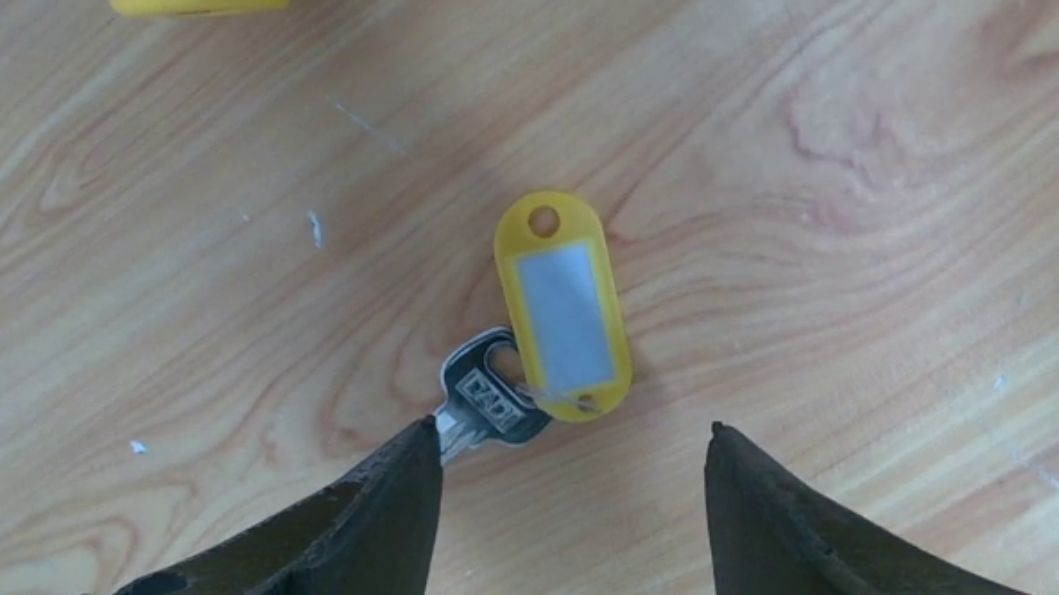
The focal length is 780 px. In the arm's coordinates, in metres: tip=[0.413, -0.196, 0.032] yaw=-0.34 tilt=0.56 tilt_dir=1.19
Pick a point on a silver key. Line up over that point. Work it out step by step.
Silver key: pixel (488, 404)
Spot straight below the gripper: (571, 408)
Error right in the image ≈ -0.017 m
Error up in the image ≈ 0.000 m
Image right, in the arm's axes = (cos(yaw), sin(yaw)) = (cos(-0.34), sin(-0.34)) = (0.943, -0.333)
Image up, in the arm's axes = (-sin(yaw), cos(yaw)) = (0.333, 0.943)
Move = error right * image right + error up * image up = -0.017 * (0.943, -0.333) + 0.000 * (0.333, 0.943) = (-0.016, 0.006) m
New position = tip + move = (0.413, -0.196) + (-0.016, 0.006) = (0.397, -0.190) m
Distance to move = sqrt((-0.016)^2 + 0.006^2) = 0.017 m
Lined up already (within 0.02 m)? 0.017 < 0.02, so yes
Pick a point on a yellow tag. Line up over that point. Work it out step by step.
Yellow tag: pixel (563, 310)
Spot straight below the gripper: (571, 408)
Error right in the image ≈ -0.002 m
Error up in the image ≈ 0.021 m
Image right, in the arm's axes = (cos(yaw), sin(yaw)) = (cos(-0.34), sin(-0.34)) = (0.943, -0.333)
Image up, in the arm's axes = (-sin(yaw), cos(yaw)) = (0.333, 0.943)
Move = error right * image right + error up * image up = -0.002 * (0.943, -0.333) + 0.021 * (0.333, 0.943) = (0.005, 0.020) m
New position = tip + move = (0.413, -0.196) + (0.005, 0.020) = (0.418, -0.176) m
Distance to move = sqrt(0.005^2 + 0.020^2) = 0.021 m
Lined up already (within 0.02 m)? 0.021 >= 0.02, so no
